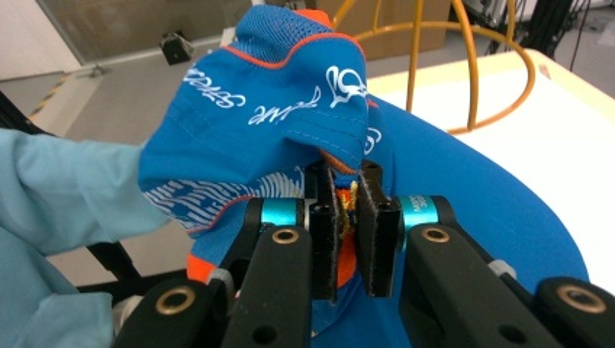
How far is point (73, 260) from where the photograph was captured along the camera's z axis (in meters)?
1.13

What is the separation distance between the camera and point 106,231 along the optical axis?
0.43 metres

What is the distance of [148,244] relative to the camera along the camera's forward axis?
1.20m

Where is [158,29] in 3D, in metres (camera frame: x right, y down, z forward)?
(-1.059, -1.027, 2.236)

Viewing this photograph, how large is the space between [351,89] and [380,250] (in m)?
0.07

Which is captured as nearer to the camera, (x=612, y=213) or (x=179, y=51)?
(x=612, y=213)

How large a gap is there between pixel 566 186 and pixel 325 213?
0.40 m

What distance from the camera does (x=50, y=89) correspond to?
2256 millimetres

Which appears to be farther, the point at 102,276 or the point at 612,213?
the point at 102,276

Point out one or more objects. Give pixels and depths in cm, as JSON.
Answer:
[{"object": "light-blue sleeve", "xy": [58, 210], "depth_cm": 42.0}]

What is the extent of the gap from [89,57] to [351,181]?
2.90 meters

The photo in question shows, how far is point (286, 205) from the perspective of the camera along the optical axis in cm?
8.6

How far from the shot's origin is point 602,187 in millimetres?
349

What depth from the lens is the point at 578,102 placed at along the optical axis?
18.05 inches

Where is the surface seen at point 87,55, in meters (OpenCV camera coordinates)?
(-1.630, -0.874, 2.323)

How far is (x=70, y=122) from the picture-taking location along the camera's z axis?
186.3 cm

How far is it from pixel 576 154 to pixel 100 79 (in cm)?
268.0

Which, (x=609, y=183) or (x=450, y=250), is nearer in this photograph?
(x=450, y=250)
